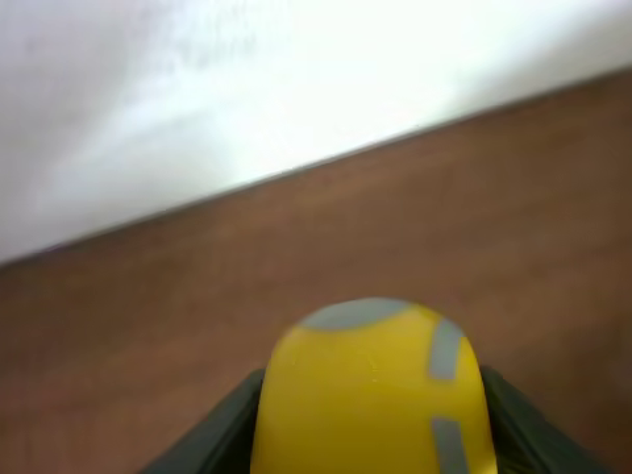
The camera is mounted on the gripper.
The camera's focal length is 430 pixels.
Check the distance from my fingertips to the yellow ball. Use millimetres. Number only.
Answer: 22
